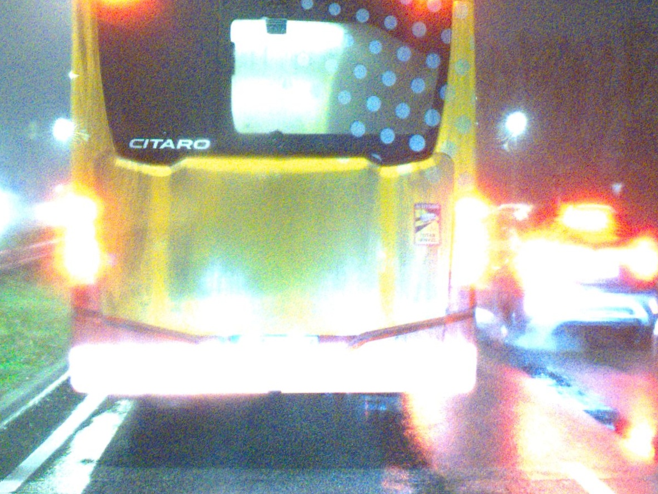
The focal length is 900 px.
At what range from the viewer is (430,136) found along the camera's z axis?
5.46m

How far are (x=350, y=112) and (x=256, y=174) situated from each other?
0.66 metres

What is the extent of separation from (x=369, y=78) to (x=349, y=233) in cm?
89

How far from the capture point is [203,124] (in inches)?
207

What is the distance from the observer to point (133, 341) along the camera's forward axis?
17.5 ft

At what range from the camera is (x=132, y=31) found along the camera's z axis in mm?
5259

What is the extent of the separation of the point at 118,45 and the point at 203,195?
99cm

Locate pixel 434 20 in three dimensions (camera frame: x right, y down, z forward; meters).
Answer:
(0.63, -1.29, 5.38)

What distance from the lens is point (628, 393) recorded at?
25.6ft

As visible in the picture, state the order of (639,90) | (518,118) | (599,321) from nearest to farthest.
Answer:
(518,118)
(599,321)
(639,90)

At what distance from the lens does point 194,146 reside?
5.33 meters

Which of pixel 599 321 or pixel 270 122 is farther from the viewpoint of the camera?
pixel 599 321

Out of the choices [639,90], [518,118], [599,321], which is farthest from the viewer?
[639,90]

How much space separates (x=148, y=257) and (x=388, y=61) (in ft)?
5.95

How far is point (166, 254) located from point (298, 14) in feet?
5.15

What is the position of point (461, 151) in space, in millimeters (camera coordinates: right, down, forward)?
(798, -551, 5447)

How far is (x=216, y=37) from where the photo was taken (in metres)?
5.26

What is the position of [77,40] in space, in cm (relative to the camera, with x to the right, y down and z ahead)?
(-149, -117, 527)

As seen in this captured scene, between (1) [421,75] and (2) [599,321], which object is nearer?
(1) [421,75]

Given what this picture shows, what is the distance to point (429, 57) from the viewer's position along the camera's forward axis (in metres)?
5.39

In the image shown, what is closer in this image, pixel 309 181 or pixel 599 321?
pixel 309 181

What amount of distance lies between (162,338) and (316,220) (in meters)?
1.12

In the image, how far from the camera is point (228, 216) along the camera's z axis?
533 cm
